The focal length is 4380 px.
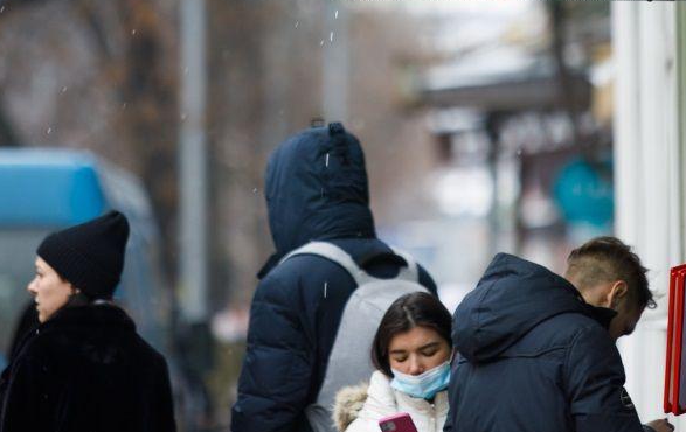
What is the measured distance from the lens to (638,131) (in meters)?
21.3

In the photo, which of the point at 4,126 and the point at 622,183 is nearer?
the point at 622,183

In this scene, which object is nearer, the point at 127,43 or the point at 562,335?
the point at 562,335

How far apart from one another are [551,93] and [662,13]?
23.2 m

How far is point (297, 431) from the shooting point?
12.8 m

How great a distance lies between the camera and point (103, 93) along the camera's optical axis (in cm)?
6427

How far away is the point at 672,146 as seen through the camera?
1813cm

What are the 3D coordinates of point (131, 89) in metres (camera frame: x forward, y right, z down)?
(54.56, -2.64, -1.58)

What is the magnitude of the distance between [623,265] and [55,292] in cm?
174

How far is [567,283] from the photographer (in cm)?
1100

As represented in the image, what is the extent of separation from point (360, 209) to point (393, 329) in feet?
6.88

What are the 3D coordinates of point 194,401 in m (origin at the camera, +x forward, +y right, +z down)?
(32.90, -1.11, 1.39)

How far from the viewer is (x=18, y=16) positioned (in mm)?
57473

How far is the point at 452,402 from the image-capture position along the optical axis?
10981mm

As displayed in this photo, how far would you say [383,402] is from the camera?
37.5 feet

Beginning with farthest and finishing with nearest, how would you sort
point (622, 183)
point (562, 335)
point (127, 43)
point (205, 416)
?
point (127, 43) > point (205, 416) > point (622, 183) > point (562, 335)

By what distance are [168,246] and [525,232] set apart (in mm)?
5357

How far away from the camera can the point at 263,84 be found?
70155 mm

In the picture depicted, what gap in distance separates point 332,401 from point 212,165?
2070 inches

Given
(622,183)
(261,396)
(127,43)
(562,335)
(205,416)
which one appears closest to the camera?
(562,335)

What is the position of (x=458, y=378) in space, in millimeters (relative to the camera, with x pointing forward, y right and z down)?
(10972, 290, 408)

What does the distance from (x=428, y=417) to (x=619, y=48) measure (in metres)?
11.4

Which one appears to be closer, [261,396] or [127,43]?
[261,396]
